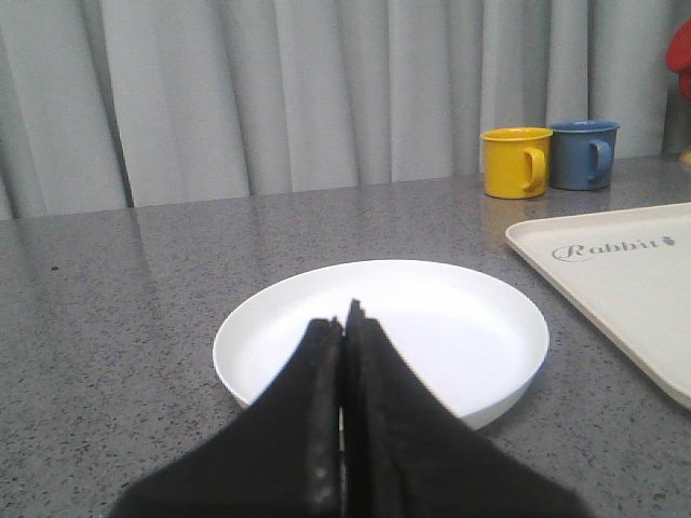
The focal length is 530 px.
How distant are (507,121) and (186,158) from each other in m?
0.432

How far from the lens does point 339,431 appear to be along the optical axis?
0.085 m

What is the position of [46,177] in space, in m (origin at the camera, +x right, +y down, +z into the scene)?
(-0.383, -0.074, 0.683)

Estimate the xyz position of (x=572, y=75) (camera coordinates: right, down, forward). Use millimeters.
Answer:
(301, -213, 710)

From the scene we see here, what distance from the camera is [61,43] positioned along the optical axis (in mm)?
638

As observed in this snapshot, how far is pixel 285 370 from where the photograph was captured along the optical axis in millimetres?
96

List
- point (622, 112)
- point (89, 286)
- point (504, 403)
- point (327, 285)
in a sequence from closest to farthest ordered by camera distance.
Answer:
1. point (504, 403)
2. point (327, 285)
3. point (89, 286)
4. point (622, 112)

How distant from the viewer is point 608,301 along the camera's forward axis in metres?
0.344

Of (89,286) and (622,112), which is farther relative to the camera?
(622,112)

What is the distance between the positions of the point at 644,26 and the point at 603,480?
0.667 m

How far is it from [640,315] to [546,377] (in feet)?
0.289

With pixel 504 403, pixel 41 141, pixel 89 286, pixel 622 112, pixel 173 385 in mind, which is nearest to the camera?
pixel 504 403

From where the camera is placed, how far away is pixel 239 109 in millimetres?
693

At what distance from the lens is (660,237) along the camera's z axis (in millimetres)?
438

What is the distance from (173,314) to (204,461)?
344mm

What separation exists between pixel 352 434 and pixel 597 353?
0.245 m

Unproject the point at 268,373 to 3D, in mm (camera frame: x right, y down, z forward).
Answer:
(-44, 78, 298)

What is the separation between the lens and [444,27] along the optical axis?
68.3cm

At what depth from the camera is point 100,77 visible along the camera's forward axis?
0.673 metres

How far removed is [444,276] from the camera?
0.374 meters

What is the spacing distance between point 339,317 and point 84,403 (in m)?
0.159

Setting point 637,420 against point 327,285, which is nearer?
point 637,420

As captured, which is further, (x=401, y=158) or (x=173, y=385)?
(x=401, y=158)
